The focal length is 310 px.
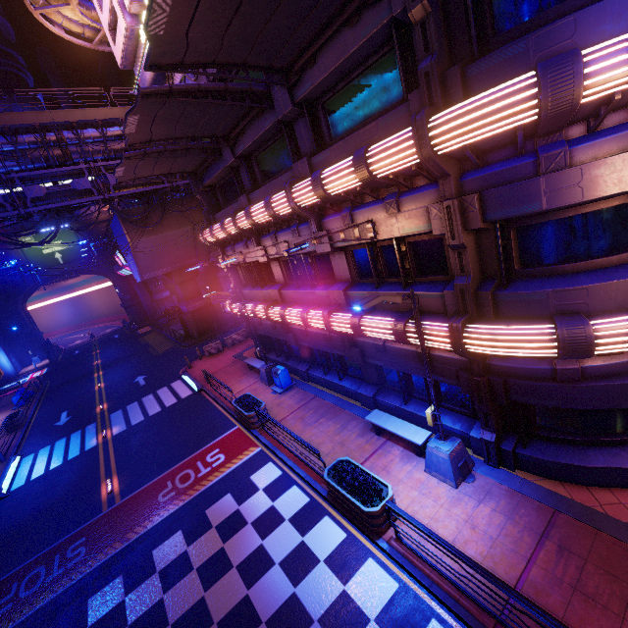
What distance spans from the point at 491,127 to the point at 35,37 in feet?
288

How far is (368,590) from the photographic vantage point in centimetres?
739

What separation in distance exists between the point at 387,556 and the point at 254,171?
48.9 feet

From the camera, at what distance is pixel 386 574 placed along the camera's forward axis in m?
7.59

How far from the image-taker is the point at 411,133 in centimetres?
661

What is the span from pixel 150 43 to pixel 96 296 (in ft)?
254

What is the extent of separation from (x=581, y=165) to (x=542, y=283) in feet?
7.83

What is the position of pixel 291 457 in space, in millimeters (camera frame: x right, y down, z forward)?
(-850, 5533, 12086)

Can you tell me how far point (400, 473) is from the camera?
9961 mm

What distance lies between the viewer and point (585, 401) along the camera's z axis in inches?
285

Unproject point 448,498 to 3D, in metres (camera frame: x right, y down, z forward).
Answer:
(3.74, 5.13, 8.71)

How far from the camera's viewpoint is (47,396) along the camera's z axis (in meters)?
30.0

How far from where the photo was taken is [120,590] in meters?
9.21

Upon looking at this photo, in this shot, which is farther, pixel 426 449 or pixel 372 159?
pixel 426 449

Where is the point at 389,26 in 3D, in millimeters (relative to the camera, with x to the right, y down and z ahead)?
(1693, -6496, 7082)

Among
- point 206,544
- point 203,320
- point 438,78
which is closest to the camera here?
point 438,78

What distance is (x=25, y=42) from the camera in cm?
5631

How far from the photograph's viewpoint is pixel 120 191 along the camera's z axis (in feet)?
79.5

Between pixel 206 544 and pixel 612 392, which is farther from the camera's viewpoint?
pixel 206 544

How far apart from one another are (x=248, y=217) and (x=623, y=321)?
12171 mm

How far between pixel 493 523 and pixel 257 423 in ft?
32.1

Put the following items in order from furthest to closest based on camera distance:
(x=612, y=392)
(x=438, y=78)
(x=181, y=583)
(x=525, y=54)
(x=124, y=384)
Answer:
1. (x=124, y=384)
2. (x=181, y=583)
3. (x=612, y=392)
4. (x=438, y=78)
5. (x=525, y=54)

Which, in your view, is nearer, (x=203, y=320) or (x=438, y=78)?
(x=438, y=78)
